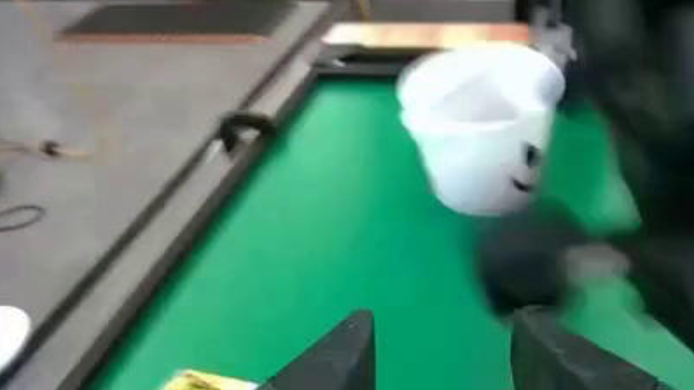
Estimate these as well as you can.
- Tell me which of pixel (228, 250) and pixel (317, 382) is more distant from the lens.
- pixel (228, 250)
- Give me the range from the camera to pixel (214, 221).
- 24.7 inches
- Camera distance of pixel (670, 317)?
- 7.6 inches
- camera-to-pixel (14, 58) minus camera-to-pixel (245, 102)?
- 35.1 inches
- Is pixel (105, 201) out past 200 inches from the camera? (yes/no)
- no
